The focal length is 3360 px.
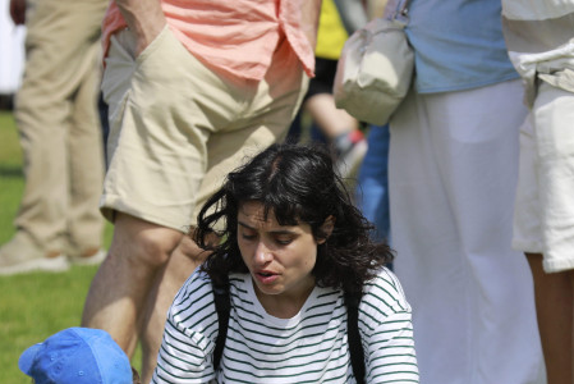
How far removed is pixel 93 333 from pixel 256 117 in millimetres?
3299

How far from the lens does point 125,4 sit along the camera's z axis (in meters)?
9.08

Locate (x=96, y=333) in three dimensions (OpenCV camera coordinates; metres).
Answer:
(-0.37, 0.27, 6.51)

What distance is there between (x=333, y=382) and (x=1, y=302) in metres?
7.61

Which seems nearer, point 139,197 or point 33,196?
point 139,197

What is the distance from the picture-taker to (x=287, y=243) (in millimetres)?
7208

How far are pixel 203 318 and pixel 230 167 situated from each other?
2138mm

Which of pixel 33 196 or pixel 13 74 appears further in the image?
pixel 13 74

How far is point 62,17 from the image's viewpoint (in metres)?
16.4

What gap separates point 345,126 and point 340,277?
42.8 ft

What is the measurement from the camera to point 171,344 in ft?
24.7

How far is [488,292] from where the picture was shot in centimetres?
998

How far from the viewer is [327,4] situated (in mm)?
19431

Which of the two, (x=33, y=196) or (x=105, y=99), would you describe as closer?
(x=105, y=99)

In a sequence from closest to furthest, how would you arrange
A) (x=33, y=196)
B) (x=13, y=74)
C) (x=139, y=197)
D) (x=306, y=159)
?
(x=306, y=159)
(x=139, y=197)
(x=33, y=196)
(x=13, y=74)

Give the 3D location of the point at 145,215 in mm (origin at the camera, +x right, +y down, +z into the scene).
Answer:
(-384, 64, 9097)

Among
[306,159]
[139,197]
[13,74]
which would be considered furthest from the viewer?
[13,74]

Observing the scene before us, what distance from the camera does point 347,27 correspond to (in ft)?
63.1

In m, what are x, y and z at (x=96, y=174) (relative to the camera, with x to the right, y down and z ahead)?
(-0.99, -0.09, 17.37)

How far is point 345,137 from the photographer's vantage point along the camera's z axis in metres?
20.6

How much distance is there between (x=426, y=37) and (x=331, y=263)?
258 centimetres

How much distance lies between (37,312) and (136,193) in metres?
5.54

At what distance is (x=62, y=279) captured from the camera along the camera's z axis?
53.9 feet
